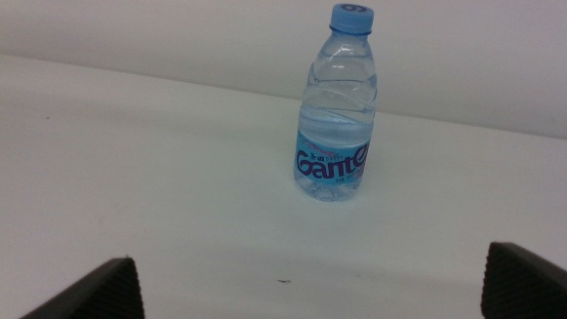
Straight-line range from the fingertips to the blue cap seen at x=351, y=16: 235 millimetres.
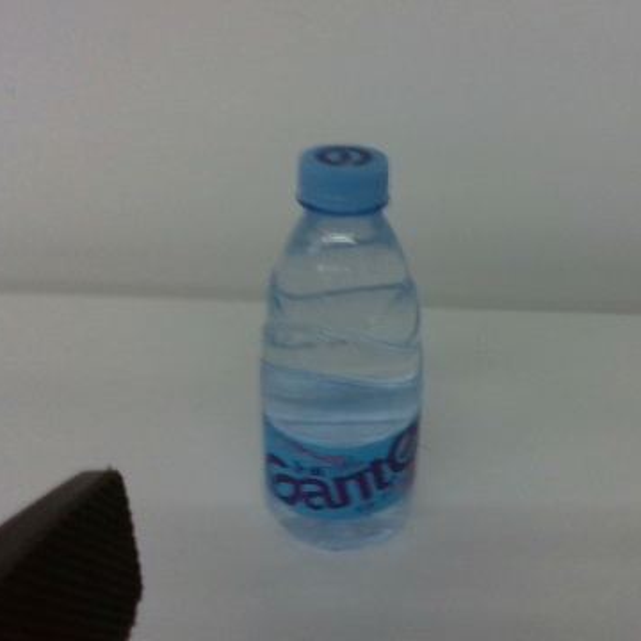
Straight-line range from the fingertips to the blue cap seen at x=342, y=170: 156 millimetres.
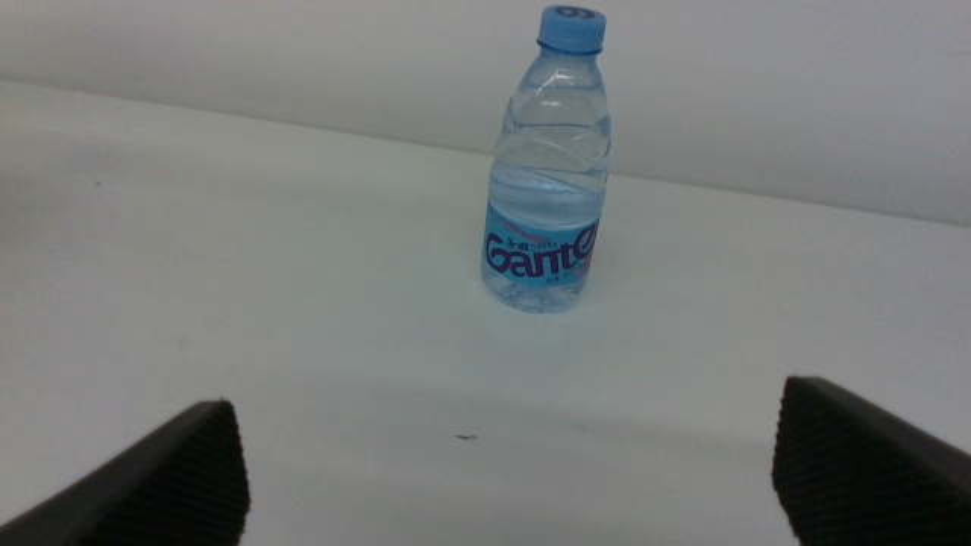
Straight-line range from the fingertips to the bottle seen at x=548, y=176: 240 millimetres.
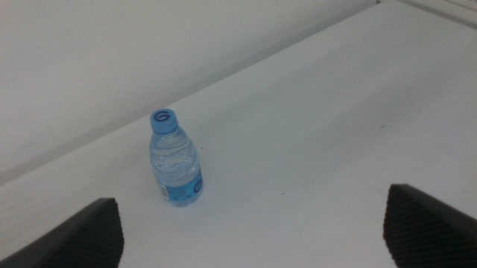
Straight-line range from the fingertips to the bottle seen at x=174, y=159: 322 millimetres.
